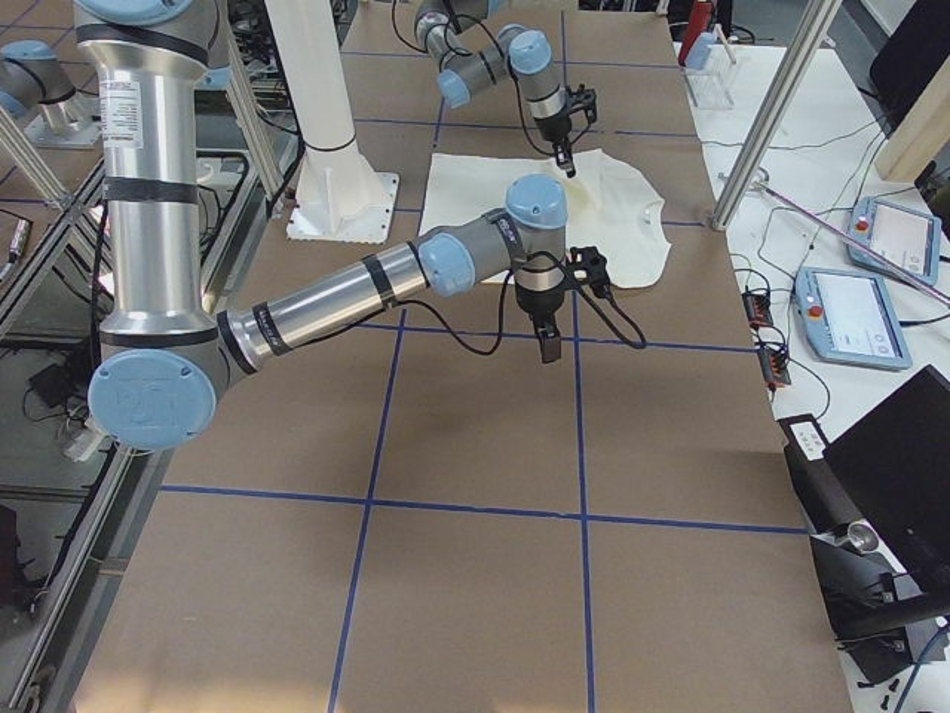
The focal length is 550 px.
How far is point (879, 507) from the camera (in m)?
0.921
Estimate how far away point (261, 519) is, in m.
1.004
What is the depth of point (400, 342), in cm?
123.2
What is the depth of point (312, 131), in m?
1.232
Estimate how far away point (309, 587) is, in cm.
93.7
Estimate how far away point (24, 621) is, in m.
1.556
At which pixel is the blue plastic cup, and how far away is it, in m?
(698, 54), 1.952 m
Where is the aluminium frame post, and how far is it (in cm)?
(808, 42), 103.5 cm
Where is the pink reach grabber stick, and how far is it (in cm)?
(926, 285), 142.7 cm
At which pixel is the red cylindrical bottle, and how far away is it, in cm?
(699, 24), 198.0 cm
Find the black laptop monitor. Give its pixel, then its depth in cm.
(894, 464), 86.5 cm
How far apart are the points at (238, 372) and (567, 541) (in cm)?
62.8
